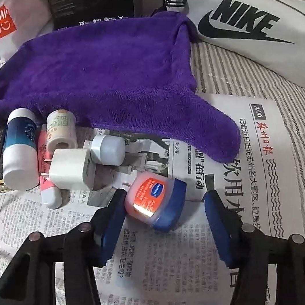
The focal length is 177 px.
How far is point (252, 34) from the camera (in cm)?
19.0
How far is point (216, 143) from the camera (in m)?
0.131
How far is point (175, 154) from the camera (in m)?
0.143
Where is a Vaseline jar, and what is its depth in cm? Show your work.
Location: (155, 202)
Edge pixels: (127, 191), (182, 209)
Size in pixels = √((182 - 127)² + (209 - 191)²) = 58 px
Real size ≈ 3.6 cm
Depth = focal length · real size / size in pixels = 177 · 3.6 / 58 = 11.0 cm
